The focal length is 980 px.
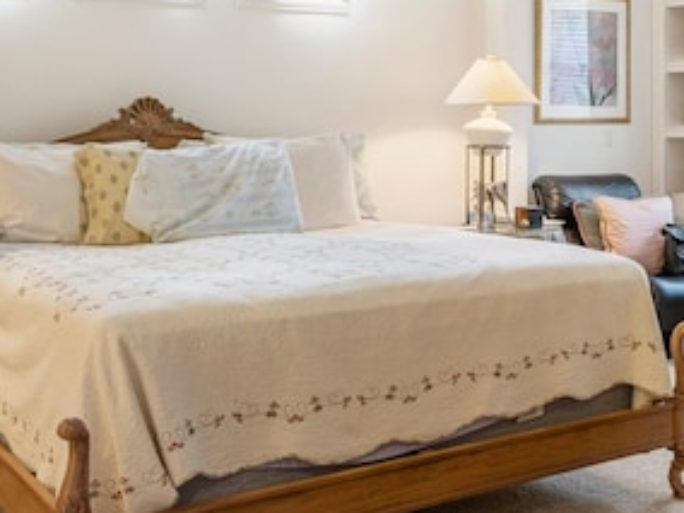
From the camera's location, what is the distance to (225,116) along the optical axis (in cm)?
449

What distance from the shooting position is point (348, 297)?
8.52 feet

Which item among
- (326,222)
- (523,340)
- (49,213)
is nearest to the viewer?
(523,340)

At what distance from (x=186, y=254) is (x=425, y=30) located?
2504 millimetres

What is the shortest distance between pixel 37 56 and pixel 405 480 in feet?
7.78

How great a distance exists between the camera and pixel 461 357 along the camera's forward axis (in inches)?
110

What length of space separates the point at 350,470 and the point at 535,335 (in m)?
0.71

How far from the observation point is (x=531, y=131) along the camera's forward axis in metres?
5.56

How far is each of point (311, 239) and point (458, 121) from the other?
6.80 ft

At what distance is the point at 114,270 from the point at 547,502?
153 cm

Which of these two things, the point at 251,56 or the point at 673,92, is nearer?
the point at 251,56

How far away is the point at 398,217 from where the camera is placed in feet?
16.9

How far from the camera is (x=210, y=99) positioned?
4442 mm

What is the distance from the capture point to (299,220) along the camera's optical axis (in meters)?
3.92

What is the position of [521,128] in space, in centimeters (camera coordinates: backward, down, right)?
(-540, -70, 96)

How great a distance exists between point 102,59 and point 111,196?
2.69ft

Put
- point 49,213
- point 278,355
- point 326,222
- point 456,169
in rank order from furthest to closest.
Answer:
point 456,169
point 326,222
point 49,213
point 278,355

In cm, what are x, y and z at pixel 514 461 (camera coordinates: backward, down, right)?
(-291, 57, 48)

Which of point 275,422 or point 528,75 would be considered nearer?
point 275,422

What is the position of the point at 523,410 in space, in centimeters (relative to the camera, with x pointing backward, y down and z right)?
(-291, 43, 51)

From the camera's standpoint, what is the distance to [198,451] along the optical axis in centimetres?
231

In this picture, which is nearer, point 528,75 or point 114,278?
point 114,278

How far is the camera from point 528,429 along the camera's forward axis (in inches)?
117
